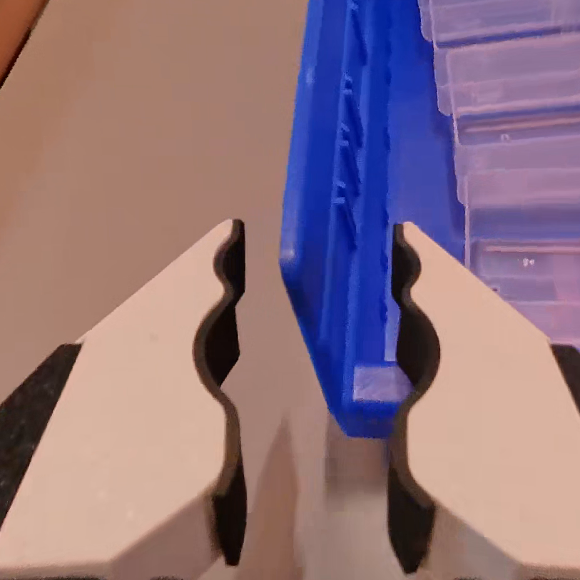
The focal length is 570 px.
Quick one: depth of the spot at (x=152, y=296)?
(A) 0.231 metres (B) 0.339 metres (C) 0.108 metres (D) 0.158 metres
C
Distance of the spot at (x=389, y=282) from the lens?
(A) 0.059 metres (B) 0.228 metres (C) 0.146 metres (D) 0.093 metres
B
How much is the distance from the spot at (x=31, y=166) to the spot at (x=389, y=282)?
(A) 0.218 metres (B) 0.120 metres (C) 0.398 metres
A
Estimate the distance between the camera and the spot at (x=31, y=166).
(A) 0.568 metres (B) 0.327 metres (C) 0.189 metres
B
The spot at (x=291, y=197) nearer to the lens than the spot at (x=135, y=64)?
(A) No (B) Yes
B
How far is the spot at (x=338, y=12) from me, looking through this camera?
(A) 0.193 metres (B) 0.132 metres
A
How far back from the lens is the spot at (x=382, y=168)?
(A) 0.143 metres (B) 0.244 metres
B
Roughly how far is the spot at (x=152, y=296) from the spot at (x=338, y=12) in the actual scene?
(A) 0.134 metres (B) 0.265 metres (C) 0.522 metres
A
